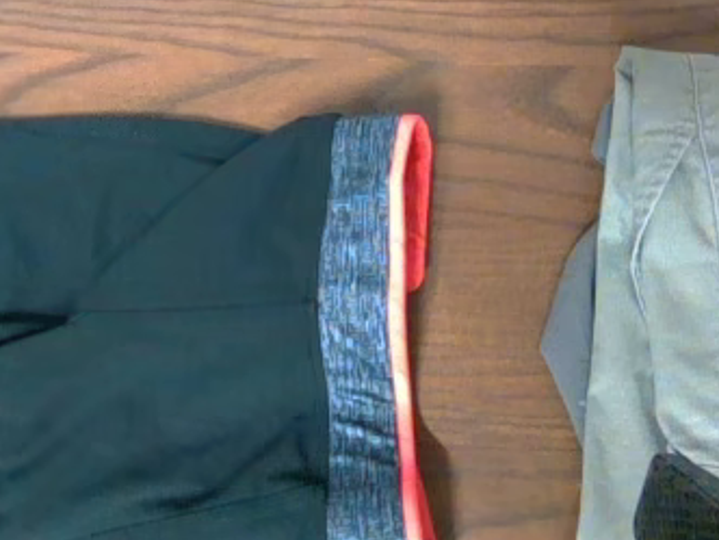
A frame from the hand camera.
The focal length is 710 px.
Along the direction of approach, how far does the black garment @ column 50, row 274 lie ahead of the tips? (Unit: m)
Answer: Roughly 0.315 m ahead of the tips.
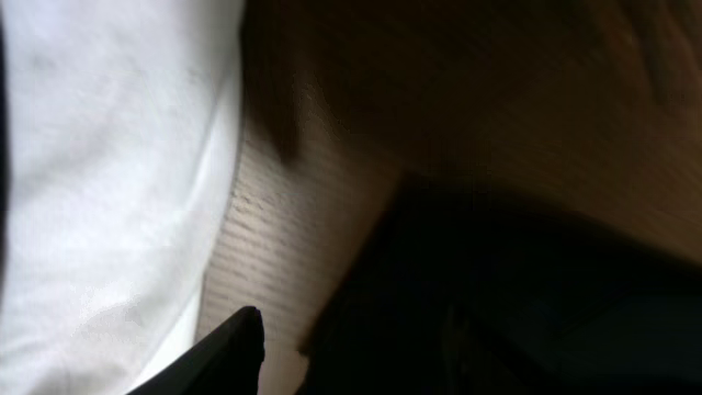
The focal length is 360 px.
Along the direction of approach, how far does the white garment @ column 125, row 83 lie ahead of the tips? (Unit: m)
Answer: Roughly 0.037 m ahead of the tips.
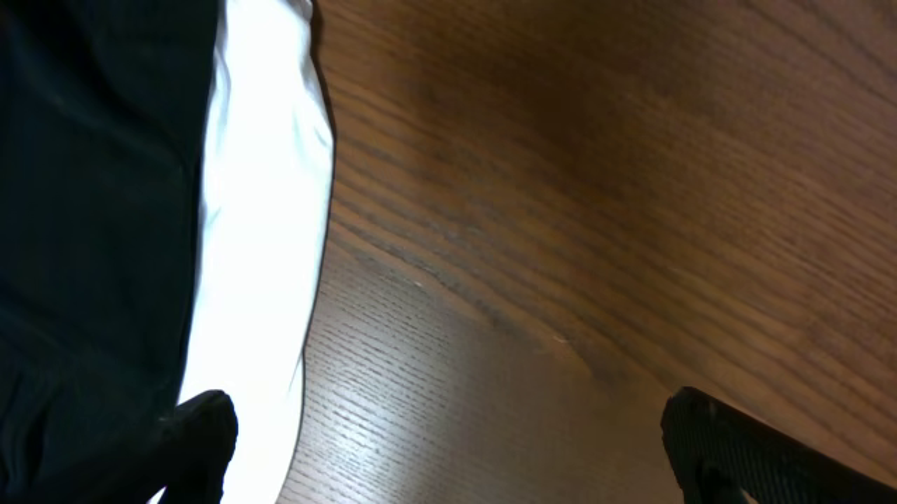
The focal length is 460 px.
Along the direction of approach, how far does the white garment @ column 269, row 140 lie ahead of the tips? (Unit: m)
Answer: Roughly 0.150 m ahead of the tips.
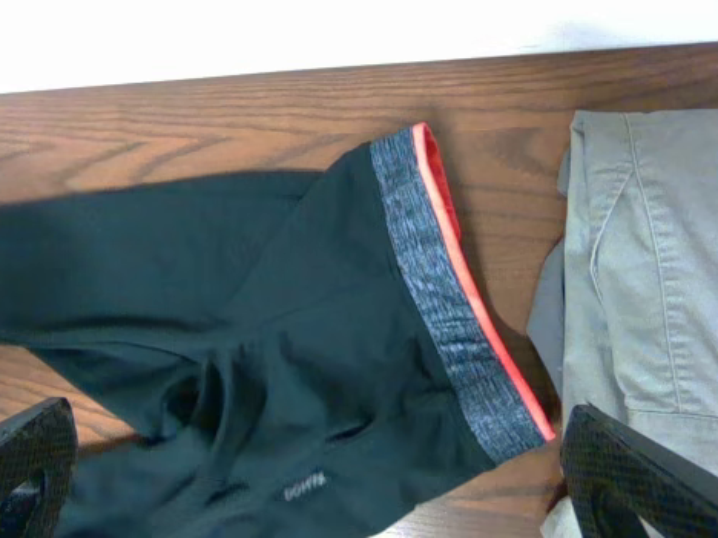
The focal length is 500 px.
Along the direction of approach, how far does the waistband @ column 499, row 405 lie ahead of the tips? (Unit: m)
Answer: Roughly 0.195 m ahead of the tips.
